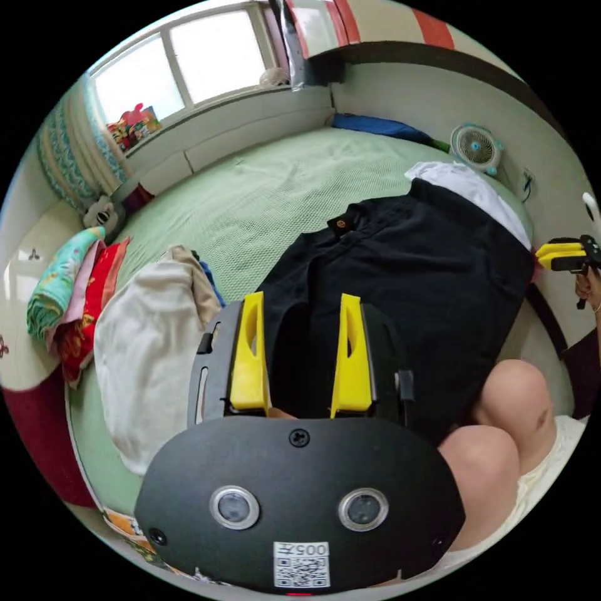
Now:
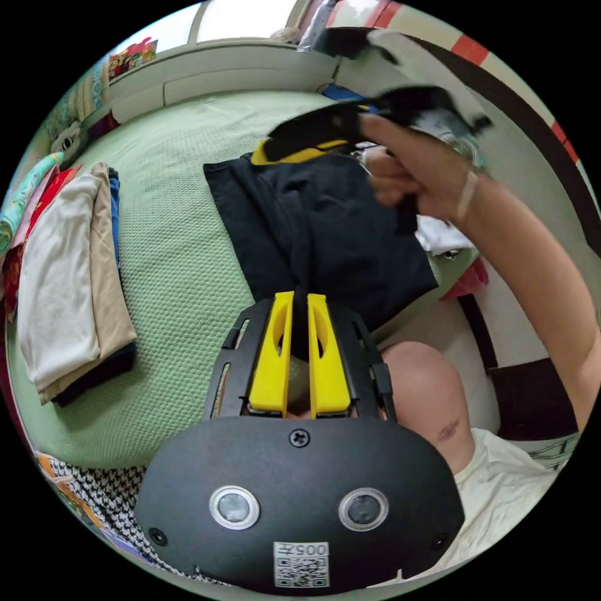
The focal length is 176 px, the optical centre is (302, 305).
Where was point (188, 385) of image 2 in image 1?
hidden
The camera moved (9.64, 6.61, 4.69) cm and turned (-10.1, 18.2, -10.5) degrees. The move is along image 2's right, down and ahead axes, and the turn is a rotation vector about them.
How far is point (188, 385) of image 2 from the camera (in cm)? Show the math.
Same point in image 1: hidden, so can't triangulate
Estimated depth ~ 17.9 cm
